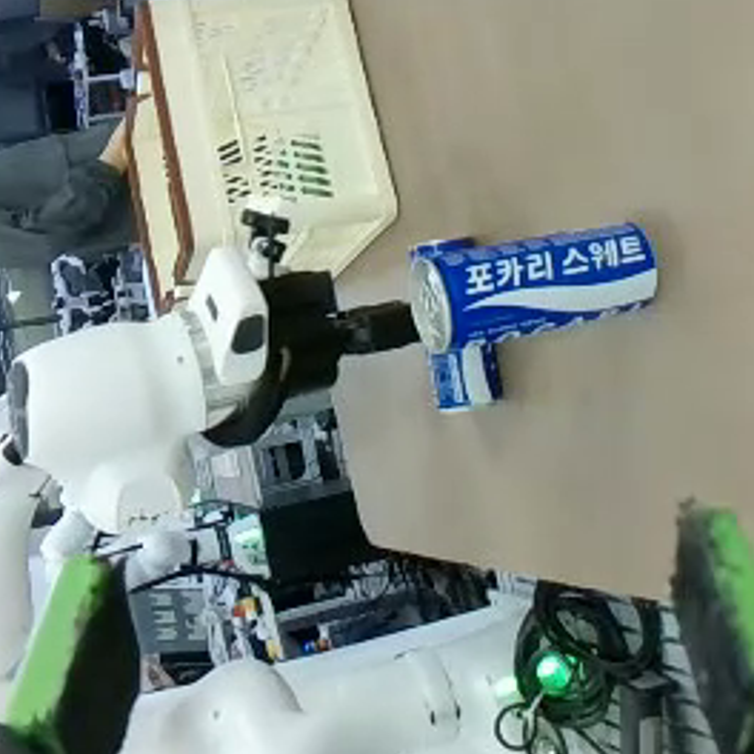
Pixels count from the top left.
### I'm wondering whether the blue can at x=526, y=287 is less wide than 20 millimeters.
No.

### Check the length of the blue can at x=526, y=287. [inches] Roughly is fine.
Around 5 inches, longest side.

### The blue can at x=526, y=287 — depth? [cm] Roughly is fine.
Looks like 55 centimeters.

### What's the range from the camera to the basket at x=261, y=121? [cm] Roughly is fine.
Somewhere near 93 centimeters.

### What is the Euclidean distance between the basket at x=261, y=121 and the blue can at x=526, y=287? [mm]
Just about 457 millimeters.

